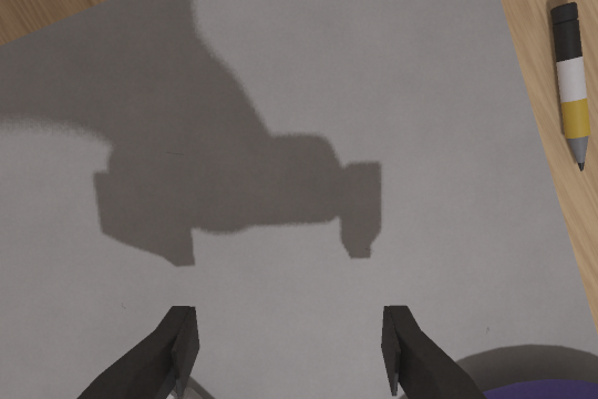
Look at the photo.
The marker at pixel (571, 78) - right of the hand or not? Reply YES or NO.
YES
How far across, left or right, is point (173, 202) from the jaws? Use a full sentence.
Measured left/right from the fingertips, point (173, 202) sits 6.5 cm to the left.
Which way and how far, on each of its three axes, should the hand travel to reach point (338, 355)? Use a full sentence.
The move that takes the tool tip to point (338, 355), in its own frame, is 2.6 cm to the right, 5.3 cm down and 4.4 cm forward.
After a 3.2 cm push forward along its pointing axis, is the end effector still shy of the marker at pixel (571, 78)? Reply YES or NO.
YES
Up or down, going by the wrist camera, to point the end effector at the marker at pixel (571, 78)? Use a full sentence.
For pointing at the marker at pixel (571, 78), the required shift in the wrist image is up.
Along the approach axis, how far is point (173, 202) ahead of the jaws? Use a full sentence.
In the gripper's forward direction, the gap from the tips to point (173, 202) measures 5.4 cm.
